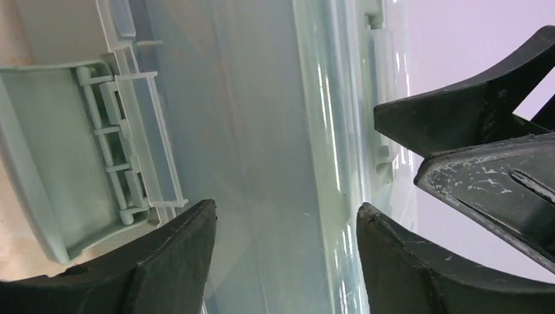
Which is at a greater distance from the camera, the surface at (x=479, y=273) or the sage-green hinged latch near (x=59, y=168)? the sage-green hinged latch near (x=59, y=168)
